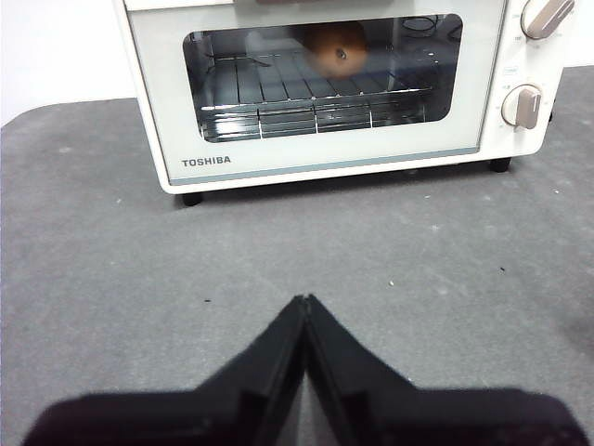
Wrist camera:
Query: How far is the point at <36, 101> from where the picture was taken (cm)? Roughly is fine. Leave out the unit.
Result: 71
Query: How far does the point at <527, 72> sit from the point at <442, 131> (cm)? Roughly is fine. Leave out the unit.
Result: 8
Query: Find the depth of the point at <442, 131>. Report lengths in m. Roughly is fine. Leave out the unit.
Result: 0.38
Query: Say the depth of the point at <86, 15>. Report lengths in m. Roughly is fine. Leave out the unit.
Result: 0.65
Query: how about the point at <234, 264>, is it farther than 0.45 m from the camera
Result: No
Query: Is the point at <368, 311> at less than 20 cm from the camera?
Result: No
